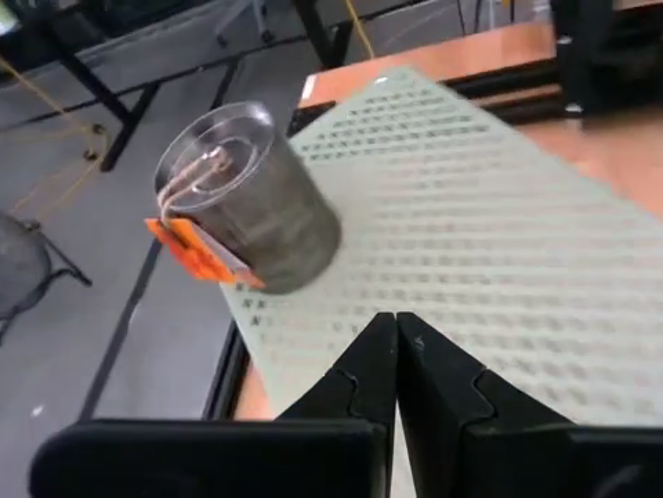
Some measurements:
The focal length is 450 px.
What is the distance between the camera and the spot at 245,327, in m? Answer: 0.28 metres
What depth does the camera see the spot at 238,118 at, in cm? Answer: 25 centimetres
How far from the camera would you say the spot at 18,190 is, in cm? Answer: 293 centimetres
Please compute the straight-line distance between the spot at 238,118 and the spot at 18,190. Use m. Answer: 3.33 metres
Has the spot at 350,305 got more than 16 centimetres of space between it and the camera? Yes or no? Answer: yes
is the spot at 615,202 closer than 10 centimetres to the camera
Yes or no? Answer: no
